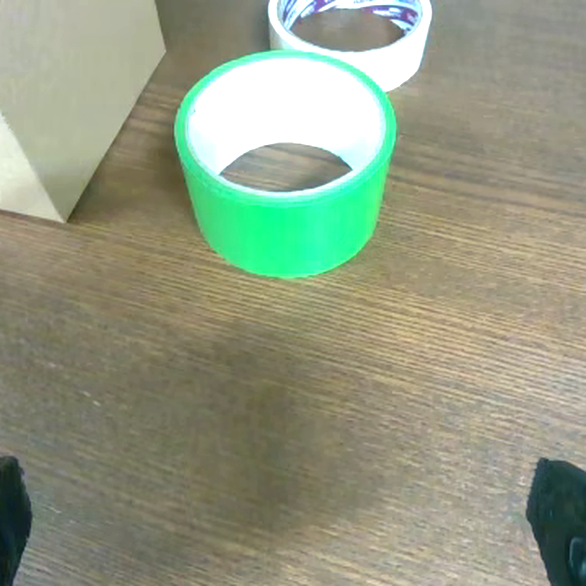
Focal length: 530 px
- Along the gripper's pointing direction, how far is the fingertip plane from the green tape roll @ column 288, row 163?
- 20.1 cm
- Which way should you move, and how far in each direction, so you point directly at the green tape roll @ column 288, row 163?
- right by 0.1 cm; up by 1.8 cm
